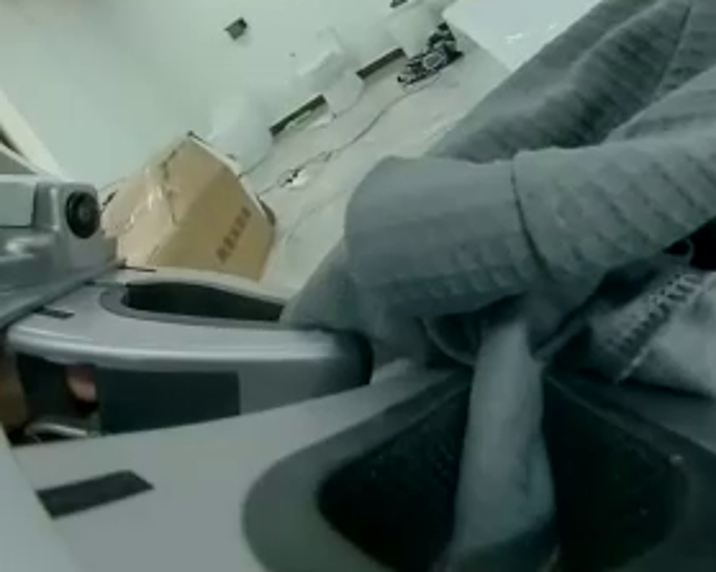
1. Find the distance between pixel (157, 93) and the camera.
3.72 meters
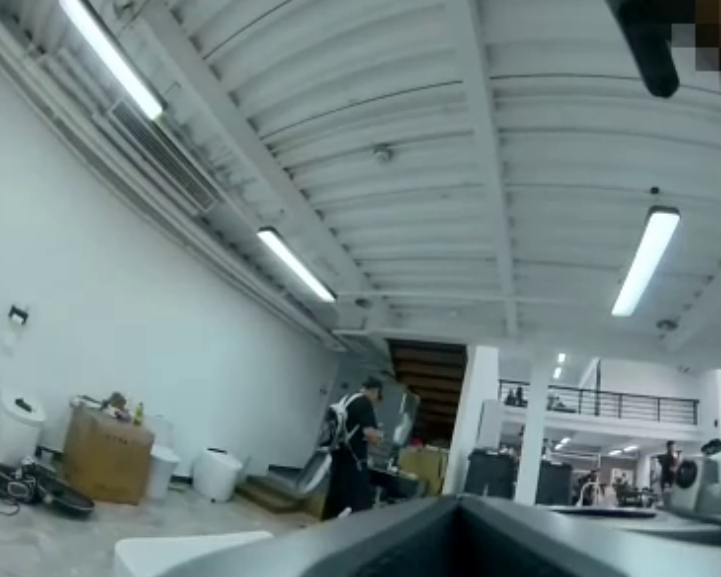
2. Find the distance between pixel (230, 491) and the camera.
3.02 meters
